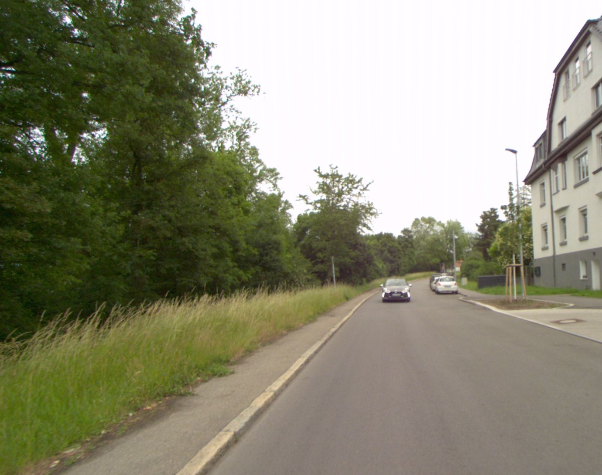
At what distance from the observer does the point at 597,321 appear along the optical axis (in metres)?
9.90

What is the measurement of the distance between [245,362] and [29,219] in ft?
19.8

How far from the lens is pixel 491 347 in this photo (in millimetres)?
8074

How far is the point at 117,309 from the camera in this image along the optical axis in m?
19.7

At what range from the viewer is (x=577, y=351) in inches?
276

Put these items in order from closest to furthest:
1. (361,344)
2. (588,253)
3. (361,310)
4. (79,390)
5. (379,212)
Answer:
(79,390), (361,344), (361,310), (588,253), (379,212)

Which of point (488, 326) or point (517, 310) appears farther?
point (517, 310)

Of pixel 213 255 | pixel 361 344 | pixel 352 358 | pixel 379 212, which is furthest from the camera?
pixel 379 212

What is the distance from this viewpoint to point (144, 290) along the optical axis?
20238mm

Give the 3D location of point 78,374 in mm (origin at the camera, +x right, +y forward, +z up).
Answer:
(-2788, 5729, -1814)

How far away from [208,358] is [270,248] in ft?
76.8

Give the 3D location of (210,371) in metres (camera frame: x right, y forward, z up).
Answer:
(-1.44, 6.89, -2.27)

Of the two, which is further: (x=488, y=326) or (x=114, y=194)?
(x=114, y=194)

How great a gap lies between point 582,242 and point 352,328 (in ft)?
57.3

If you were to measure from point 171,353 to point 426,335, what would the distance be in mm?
6352

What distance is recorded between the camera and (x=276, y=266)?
101 ft

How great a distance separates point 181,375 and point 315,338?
16.0 feet

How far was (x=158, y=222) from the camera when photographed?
1867cm

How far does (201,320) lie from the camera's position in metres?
9.32

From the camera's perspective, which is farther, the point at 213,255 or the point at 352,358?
the point at 213,255

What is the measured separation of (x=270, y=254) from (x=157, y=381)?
80.9 ft

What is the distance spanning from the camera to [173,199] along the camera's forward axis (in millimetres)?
20160

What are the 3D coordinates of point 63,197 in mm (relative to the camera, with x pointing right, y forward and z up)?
(-5743, 11708, 901)
